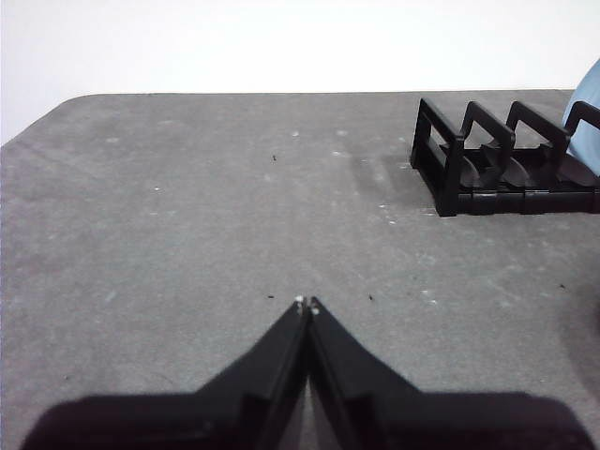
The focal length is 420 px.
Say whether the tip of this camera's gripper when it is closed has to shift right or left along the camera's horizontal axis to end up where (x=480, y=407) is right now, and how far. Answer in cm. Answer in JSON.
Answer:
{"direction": "right", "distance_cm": 2.1}

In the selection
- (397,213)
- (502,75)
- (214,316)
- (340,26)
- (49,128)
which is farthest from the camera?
(502,75)

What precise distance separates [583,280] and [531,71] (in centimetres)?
58.4

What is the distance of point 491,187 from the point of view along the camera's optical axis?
415 millimetres

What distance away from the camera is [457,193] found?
40.9 centimetres

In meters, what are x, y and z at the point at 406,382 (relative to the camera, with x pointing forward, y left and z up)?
(0.083, -0.019, -0.031)

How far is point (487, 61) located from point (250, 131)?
46.7cm

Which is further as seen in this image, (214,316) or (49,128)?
(49,128)

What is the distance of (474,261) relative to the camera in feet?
1.175

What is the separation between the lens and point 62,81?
72.2 cm

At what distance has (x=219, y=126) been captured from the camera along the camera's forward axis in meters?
0.618

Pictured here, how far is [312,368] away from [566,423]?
0.065 m

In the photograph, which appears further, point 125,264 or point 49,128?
point 49,128

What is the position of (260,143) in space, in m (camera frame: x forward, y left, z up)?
(0.566, 0.062, 0.109)

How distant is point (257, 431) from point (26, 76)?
84.1 cm

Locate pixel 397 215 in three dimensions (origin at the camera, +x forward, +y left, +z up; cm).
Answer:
(41.9, -8.9, 1.0)

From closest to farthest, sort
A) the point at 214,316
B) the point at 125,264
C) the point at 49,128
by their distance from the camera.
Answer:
the point at 214,316, the point at 125,264, the point at 49,128

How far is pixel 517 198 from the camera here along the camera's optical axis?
416mm

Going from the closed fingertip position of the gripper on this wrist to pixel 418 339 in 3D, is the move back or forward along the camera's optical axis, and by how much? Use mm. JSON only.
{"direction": "forward", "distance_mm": 162}

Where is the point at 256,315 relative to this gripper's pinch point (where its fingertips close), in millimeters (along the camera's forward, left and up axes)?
(177, 37, -34)

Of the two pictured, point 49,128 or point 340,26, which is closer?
point 49,128

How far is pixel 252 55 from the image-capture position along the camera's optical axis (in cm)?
73.1

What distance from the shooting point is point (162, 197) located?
17.23 inches

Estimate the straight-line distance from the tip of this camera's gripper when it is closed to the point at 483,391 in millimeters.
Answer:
179

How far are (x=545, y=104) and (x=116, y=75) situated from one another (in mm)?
724

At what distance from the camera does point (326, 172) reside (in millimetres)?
496

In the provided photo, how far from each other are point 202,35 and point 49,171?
0.358m
